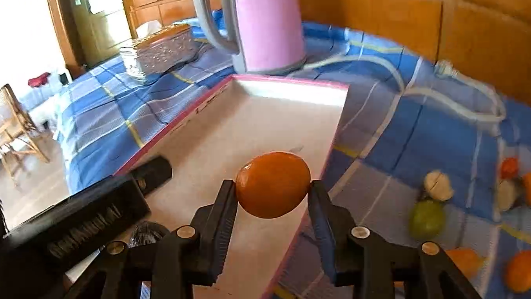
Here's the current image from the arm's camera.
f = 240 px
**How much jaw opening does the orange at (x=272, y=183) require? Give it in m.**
0.039 m.

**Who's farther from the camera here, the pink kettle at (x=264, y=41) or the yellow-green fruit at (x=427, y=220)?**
The pink kettle.

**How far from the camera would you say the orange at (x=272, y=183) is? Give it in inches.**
4.4 in.

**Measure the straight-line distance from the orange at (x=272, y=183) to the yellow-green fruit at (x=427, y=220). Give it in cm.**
13.6 cm.

